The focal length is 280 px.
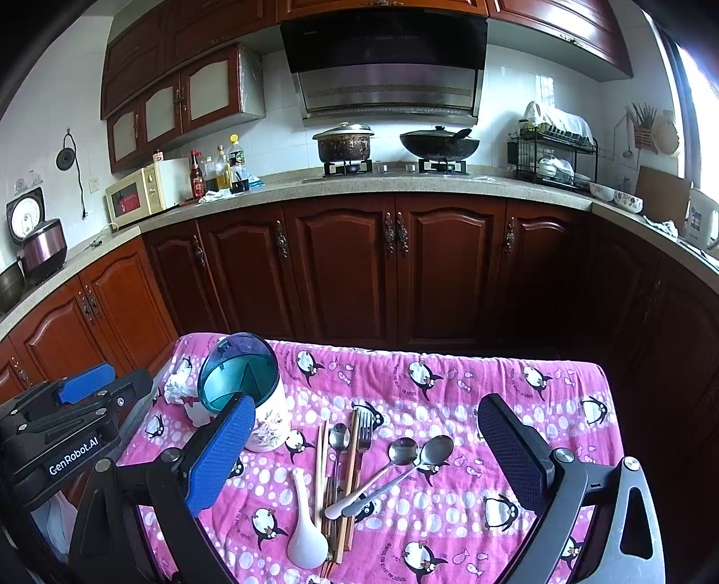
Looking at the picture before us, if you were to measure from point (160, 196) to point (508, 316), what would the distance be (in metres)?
1.79

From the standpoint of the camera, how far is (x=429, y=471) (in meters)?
0.32

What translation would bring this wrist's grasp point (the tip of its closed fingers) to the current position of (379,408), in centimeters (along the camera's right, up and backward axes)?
(2.5, -10.1, -28.5)

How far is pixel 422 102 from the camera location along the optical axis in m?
1.02

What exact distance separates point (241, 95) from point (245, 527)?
1.49 meters

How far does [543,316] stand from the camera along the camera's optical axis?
1030 millimetres

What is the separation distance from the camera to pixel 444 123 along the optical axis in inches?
43.25

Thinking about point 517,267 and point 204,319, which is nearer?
point 517,267

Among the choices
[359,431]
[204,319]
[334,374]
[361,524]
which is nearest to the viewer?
[361,524]

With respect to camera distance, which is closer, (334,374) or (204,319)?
(334,374)

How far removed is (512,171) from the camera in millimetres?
1175

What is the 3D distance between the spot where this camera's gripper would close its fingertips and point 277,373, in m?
0.24

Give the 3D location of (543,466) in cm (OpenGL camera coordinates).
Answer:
(5.4, -4.4, -6.1)

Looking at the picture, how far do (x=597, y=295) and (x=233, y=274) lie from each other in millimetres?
1478

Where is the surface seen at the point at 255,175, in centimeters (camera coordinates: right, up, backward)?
(-60.2, 81.5, -133.6)

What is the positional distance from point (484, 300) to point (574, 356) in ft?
1.69

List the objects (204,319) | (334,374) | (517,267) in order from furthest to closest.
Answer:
1. (204,319)
2. (517,267)
3. (334,374)

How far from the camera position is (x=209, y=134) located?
1.18m

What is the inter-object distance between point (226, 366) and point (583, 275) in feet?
4.15

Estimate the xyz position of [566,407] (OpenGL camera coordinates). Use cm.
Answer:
(32.8, -14.1, -33.9)

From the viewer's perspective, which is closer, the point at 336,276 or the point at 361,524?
the point at 361,524

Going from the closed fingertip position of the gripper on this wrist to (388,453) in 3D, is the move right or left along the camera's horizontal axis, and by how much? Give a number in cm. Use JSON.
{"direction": "right", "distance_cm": 3.6}

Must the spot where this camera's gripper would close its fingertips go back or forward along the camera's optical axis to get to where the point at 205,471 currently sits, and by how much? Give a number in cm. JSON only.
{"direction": "back", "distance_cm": 5.9}

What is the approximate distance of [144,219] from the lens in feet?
3.64

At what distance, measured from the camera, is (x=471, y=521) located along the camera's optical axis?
0.25 metres

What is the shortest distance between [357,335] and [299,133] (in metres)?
1.10

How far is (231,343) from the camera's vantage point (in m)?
0.37
